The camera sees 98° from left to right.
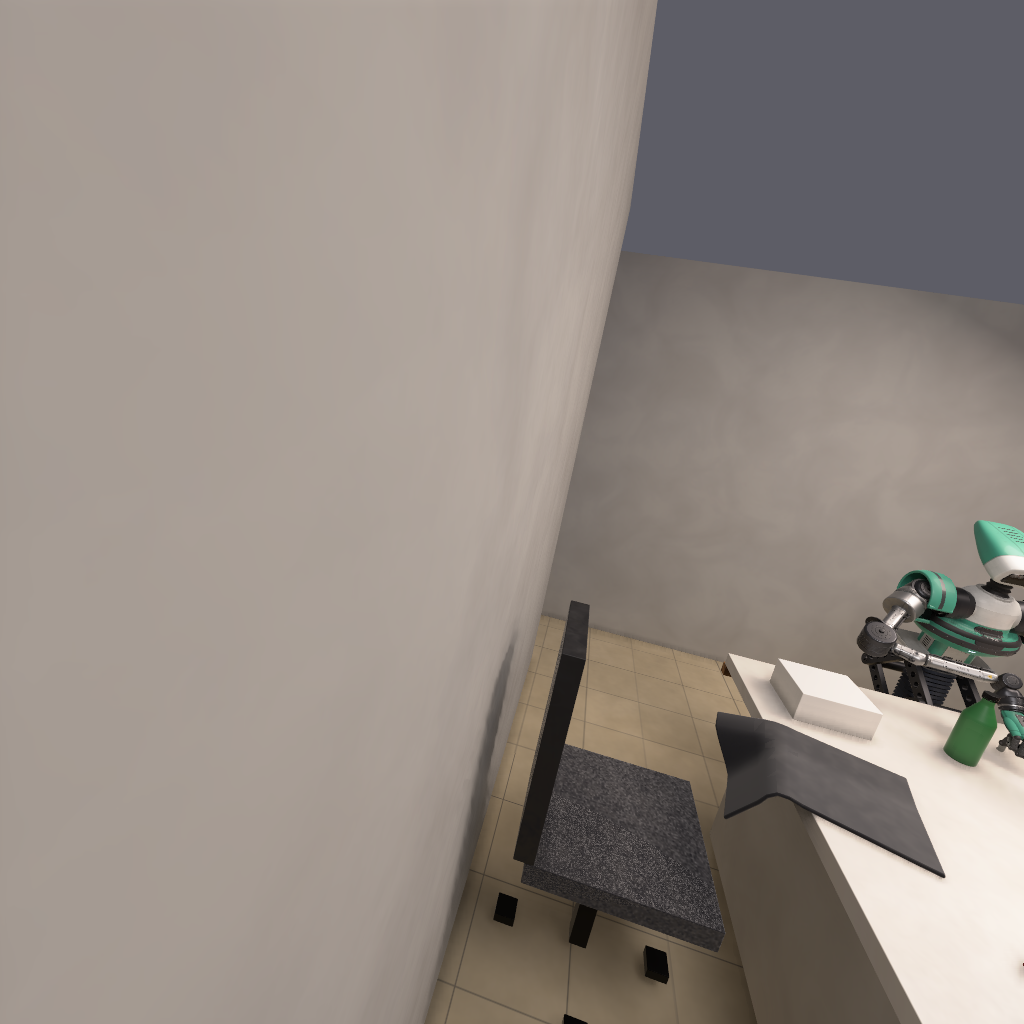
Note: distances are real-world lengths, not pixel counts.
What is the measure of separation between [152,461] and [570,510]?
3.086 metres

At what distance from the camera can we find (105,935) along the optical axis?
11.5cm

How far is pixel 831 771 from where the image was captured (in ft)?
3.749

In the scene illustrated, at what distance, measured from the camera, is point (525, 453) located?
24.88 inches

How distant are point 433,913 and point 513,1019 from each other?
0.714 meters

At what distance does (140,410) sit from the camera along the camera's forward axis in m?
0.093

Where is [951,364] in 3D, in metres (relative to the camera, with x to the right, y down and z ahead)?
(2.498, -0.838, 2.536)

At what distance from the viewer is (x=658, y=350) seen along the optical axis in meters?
2.818

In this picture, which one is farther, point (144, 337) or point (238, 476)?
point (238, 476)

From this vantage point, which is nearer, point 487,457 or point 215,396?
point 215,396

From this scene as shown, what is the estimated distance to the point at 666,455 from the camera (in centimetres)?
294.1

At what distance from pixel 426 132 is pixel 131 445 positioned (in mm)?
170

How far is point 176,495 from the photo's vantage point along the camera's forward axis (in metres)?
0.106

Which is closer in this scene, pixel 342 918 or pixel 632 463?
pixel 342 918

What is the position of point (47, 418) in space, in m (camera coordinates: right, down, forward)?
(-0.081, -0.016, 0.078)

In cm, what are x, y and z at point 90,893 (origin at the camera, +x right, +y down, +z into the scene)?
(-10.2, 9.2, 10.8)

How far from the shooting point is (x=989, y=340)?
2.479 m

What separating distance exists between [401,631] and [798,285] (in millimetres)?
3214

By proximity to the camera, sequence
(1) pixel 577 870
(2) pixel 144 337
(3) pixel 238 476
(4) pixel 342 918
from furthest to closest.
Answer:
(1) pixel 577 870 → (4) pixel 342 918 → (3) pixel 238 476 → (2) pixel 144 337

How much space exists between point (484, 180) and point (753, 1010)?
6.594 feet

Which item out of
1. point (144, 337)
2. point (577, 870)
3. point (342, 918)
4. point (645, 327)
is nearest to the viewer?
point (144, 337)

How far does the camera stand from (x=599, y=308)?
1.558 metres

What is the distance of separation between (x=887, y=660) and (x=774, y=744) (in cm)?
108.9
